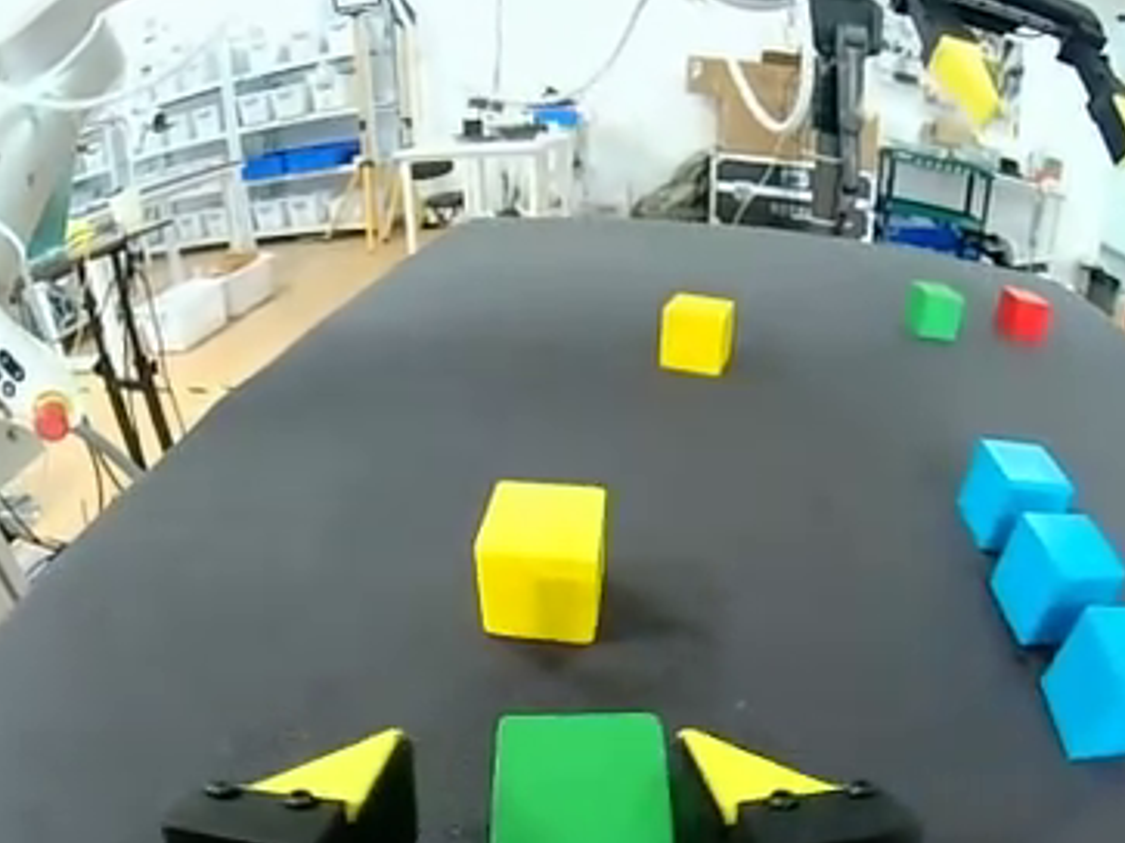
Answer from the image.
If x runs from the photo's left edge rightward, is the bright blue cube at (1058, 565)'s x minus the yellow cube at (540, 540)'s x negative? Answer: no
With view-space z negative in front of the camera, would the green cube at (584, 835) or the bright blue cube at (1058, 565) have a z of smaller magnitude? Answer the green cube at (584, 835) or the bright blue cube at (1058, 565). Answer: the green cube
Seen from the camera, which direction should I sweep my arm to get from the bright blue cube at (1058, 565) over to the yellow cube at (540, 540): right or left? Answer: left
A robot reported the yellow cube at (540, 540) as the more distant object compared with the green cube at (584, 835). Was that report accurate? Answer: yes
